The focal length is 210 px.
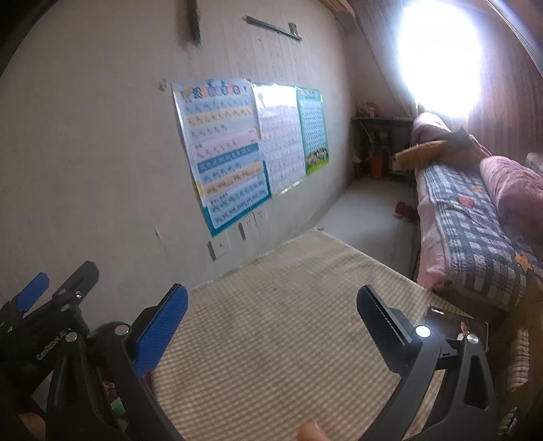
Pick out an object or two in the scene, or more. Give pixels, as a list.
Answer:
- bed (475,231)
- window (441,58)

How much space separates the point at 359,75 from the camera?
1.867m

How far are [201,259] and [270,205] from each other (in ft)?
1.497

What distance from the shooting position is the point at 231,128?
2.472ft

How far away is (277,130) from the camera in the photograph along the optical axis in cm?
98.4

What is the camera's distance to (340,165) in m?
1.815

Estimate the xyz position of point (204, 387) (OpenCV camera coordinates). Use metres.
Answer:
(-0.110, 0.257, 0.252)

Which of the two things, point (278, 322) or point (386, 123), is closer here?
point (278, 322)

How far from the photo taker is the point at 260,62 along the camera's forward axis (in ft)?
2.526

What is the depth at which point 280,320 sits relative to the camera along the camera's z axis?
0.365 metres

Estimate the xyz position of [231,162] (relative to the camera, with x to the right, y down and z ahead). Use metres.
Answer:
(-0.162, -0.267, 0.793)

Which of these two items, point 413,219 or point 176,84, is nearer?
point 176,84

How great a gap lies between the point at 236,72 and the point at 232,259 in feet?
2.711

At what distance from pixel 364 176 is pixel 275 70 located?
69.11 inches

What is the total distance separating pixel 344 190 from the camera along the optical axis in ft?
6.464

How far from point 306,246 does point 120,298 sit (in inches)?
23.64

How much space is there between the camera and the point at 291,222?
1253 mm

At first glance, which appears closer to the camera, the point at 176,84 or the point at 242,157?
the point at 176,84
